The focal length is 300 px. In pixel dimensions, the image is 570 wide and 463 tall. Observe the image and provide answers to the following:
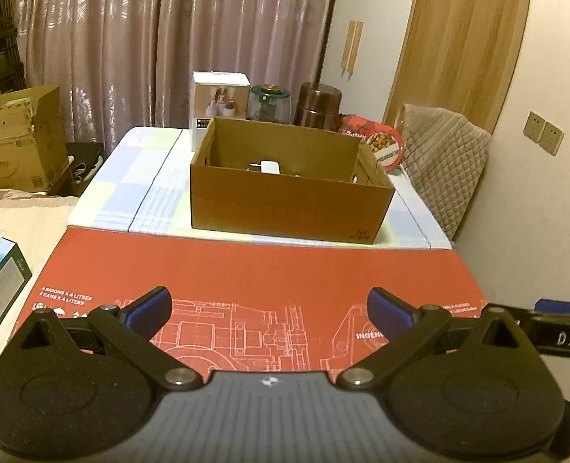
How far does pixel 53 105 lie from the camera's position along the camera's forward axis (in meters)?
0.885

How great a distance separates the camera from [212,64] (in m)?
1.431

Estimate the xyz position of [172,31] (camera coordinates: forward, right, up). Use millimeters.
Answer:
(1183, -548, 987)

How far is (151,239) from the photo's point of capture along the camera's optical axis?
477mm

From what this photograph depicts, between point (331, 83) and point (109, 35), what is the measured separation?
47.69 inches

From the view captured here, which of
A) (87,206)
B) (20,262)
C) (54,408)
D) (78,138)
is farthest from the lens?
(78,138)

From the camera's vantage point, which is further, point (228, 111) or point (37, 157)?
point (37, 157)

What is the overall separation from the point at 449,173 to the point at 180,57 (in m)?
1.369

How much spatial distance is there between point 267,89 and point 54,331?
0.741m

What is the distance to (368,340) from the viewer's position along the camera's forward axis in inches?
15.85

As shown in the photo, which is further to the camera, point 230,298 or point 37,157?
point 37,157

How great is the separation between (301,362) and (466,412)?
34.5 centimetres

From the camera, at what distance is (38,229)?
74.5cm

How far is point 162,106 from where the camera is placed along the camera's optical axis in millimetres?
1426

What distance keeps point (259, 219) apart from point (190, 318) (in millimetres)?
205

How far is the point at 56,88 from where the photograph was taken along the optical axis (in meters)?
0.866

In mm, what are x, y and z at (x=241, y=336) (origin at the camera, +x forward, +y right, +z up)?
(378, -55, -138)

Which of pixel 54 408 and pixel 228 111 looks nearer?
pixel 54 408

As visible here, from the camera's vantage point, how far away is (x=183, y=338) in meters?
0.356

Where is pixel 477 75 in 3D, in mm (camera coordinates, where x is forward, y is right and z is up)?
(777, 669, 519)

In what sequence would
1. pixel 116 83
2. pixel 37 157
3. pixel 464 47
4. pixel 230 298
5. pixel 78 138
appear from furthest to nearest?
pixel 78 138
pixel 116 83
pixel 37 157
pixel 464 47
pixel 230 298

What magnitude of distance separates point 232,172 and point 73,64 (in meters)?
1.574

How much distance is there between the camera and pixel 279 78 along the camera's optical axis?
1494 millimetres
